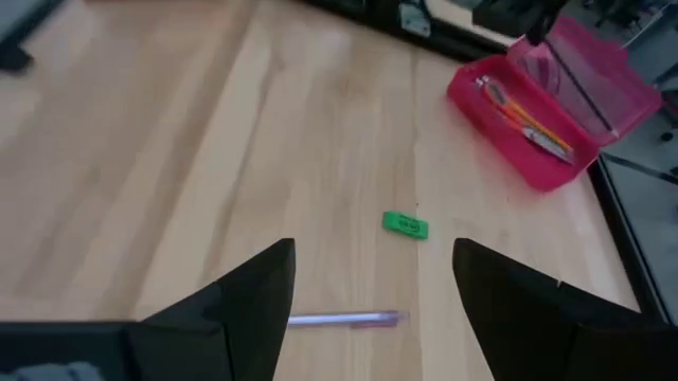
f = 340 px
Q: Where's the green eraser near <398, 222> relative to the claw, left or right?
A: right
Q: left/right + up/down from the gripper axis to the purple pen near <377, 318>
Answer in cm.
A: right by 2.2; down by 15.1
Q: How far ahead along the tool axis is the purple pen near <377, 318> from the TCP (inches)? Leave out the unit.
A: 5.7
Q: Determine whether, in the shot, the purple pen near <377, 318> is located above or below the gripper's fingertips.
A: Below.
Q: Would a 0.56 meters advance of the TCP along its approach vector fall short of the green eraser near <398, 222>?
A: No.
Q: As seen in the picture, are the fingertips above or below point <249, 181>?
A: Below.
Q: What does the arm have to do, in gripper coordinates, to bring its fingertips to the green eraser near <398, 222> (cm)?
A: right by 4.9; down by 9.8; forward by 22.5
